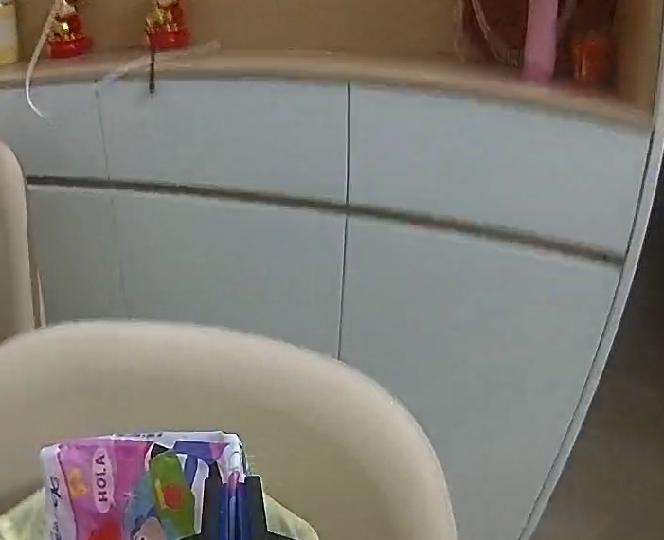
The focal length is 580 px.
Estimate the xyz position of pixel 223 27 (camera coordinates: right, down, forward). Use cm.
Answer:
(-19.4, -48.1, 106.8)

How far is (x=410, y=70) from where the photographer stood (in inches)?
31.64

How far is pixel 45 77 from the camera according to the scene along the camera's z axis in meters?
0.894

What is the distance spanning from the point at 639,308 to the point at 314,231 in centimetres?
180.2

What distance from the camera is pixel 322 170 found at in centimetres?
84.3

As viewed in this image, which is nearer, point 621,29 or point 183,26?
point 621,29

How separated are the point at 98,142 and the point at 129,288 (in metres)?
0.281

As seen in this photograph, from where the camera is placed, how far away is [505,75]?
82.9 centimetres

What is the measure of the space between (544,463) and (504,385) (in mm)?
187

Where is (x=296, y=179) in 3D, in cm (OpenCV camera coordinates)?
(-4.9, -13.4, 86.1)

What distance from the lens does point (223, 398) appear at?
1.104 feet

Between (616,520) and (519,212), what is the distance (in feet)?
3.062

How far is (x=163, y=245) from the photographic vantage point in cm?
97.5

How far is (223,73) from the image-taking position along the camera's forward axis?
32.09 inches

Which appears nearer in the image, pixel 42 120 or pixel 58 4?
pixel 42 120

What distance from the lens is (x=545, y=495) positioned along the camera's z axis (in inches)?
38.75

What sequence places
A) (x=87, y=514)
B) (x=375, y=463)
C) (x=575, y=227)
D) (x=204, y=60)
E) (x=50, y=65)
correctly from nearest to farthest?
(x=87, y=514) → (x=375, y=463) → (x=575, y=227) → (x=204, y=60) → (x=50, y=65)

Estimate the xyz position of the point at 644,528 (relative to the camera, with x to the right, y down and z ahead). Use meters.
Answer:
(0.815, 0.597, 1.218)

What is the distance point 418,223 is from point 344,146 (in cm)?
15.0

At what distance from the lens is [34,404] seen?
0.335 meters

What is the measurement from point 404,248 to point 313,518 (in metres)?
0.574

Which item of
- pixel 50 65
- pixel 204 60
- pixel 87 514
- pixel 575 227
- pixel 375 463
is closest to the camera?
pixel 87 514
